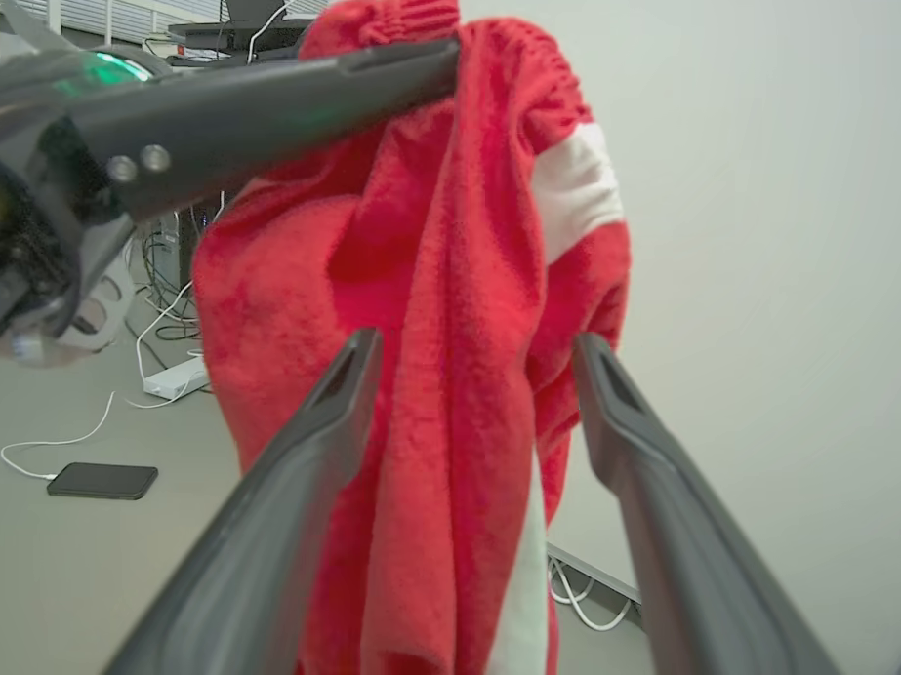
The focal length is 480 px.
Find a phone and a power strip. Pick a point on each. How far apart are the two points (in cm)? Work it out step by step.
Phone: at (88, 478), depth ≈ 86.1 cm
Power strip: at (184, 378), depth ≈ 118.9 cm
Offset in the image plane ≈ 14.8 cm
Depth offset = 118.9 - 86.1 = 32.8 cm
Distance = sqrt(offset in the image plane^2 + depth offset^2) = sqrt(14.8^2 + 32.8^2) = 36.0 cm
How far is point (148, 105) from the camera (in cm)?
8.0
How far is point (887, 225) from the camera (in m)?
0.49
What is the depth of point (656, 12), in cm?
56.4
